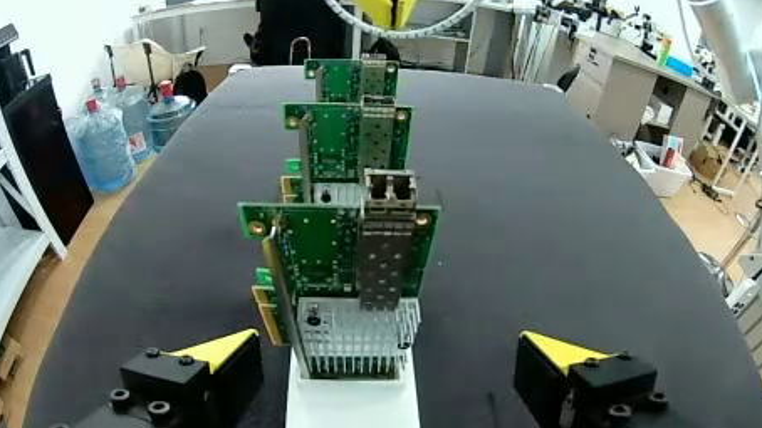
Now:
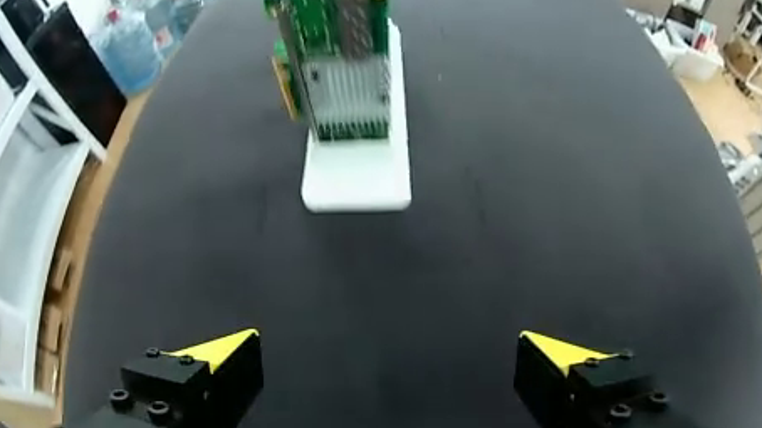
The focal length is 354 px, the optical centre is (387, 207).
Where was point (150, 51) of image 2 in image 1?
[122, 153]
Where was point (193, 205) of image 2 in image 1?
hidden
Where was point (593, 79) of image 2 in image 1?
[605, 248]
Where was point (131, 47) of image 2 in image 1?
[105, 144]
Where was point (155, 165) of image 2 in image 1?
[100, 337]
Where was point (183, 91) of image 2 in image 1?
[139, 243]
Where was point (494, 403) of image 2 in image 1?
out of view
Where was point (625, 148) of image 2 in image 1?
[644, 327]
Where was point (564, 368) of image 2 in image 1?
on the gripper
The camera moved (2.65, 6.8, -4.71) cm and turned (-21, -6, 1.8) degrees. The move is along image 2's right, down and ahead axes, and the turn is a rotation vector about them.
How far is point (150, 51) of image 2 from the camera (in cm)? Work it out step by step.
Same point in image 1: (122, 153)
Lens distortion: too large to triangulate
Depth ≈ 140.0 cm
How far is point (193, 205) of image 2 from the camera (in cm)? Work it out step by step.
Same point in image 1: hidden, so can't triangulate
Depth ≈ 26.3 cm
